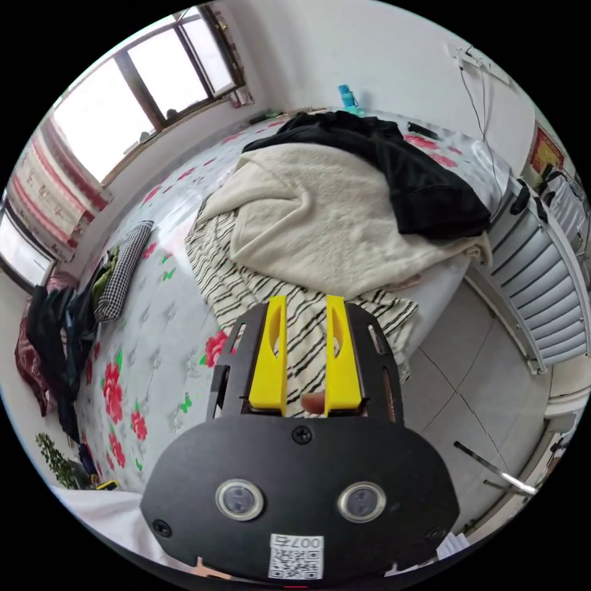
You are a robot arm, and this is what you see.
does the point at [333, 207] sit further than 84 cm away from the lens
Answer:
no
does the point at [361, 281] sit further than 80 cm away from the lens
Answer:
no
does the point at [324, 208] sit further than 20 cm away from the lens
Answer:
yes
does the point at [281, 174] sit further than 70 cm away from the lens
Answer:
no
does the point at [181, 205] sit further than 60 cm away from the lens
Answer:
yes
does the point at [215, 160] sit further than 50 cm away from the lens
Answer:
yes
